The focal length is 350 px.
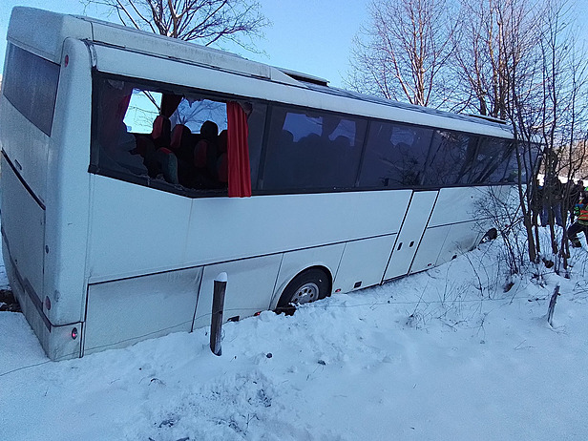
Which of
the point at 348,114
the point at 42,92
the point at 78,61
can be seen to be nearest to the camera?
the point at 78,61

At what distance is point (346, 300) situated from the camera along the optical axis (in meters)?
5.00

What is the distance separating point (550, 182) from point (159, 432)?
272 inches

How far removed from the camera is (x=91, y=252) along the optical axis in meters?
2.84

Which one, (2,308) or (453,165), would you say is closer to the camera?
(2,308)

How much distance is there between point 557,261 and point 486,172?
2.08 meters

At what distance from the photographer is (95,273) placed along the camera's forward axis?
9.56 feet

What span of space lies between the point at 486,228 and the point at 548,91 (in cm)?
314

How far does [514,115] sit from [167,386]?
6.75 m

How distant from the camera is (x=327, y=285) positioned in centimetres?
513

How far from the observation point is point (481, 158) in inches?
265

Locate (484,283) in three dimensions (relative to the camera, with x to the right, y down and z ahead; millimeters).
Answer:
(3348, 1099, 6139)

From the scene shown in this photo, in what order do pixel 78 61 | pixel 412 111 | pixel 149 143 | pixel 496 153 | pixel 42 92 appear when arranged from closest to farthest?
pixel 78 61
pixel 42 92
pixel 149 143
pixel 412 111
pixel 496 153

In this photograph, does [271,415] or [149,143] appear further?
[149,143]

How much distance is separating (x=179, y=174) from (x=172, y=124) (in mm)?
739

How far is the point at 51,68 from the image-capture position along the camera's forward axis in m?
2.78

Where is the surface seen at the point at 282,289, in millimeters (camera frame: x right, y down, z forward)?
(-154, 887, 4468)

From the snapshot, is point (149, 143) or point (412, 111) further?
point (412, 111)

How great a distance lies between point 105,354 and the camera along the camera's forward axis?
3161 millimetres

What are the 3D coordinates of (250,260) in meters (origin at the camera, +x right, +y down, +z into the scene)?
(-0.49, 0.45, 3.96)

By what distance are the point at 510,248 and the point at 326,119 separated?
428cm

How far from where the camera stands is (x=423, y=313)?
16.2 ft

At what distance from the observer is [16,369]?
285 cm
